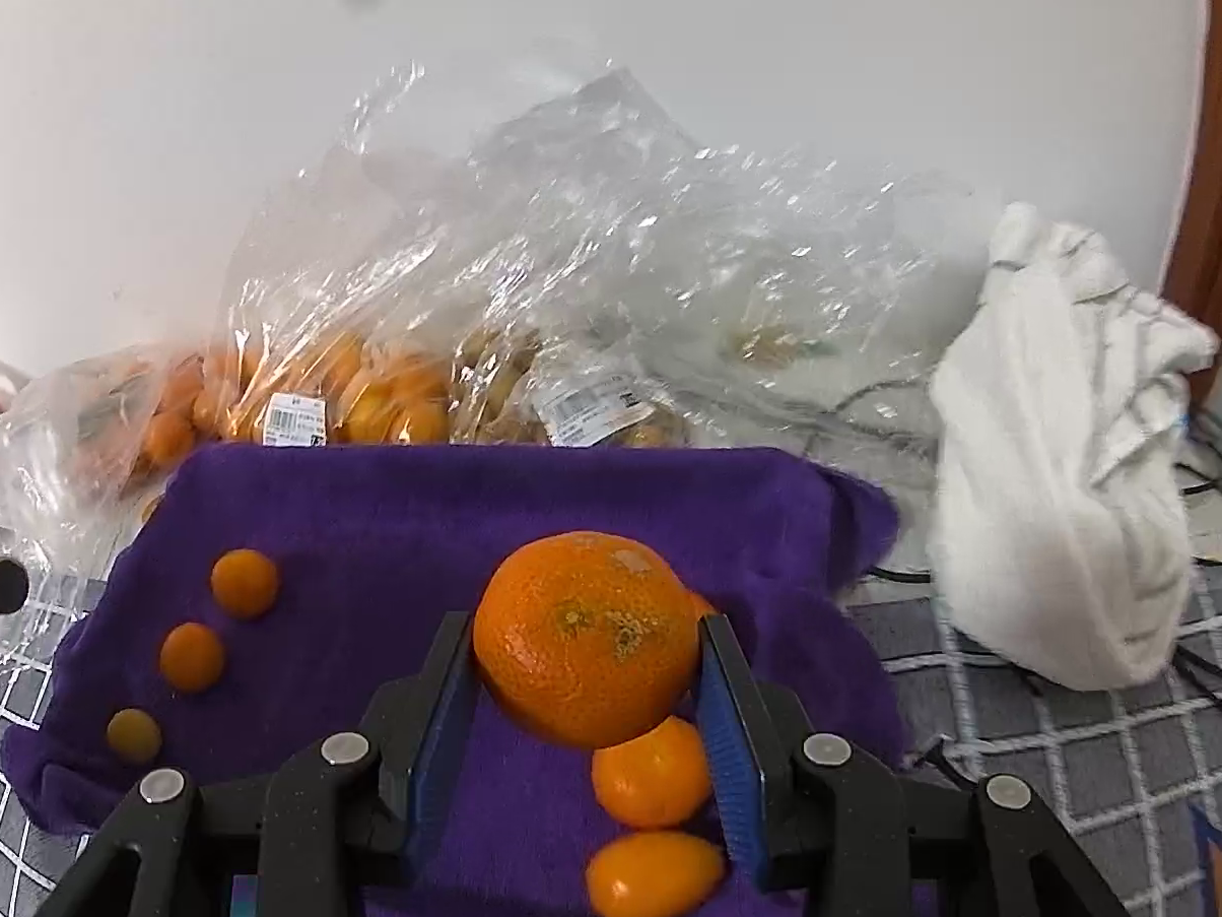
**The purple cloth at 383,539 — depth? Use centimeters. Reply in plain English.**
The distance from the camera to the purple cloth at 383,539 is 29.7 centimeters.

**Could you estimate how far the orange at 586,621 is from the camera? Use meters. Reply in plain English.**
The range from the camera to the orange at 586,621 is 0.103 meters.

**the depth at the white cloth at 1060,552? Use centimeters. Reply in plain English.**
The camera sees the white cloth at 1060,552 at a depth of 17.4 centimeters.

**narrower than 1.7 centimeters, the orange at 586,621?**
no

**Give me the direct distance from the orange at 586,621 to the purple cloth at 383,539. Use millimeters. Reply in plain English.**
The purple cloth at 383,539 lies at a distance from the orange at 586,621 of about 219 millimeters.

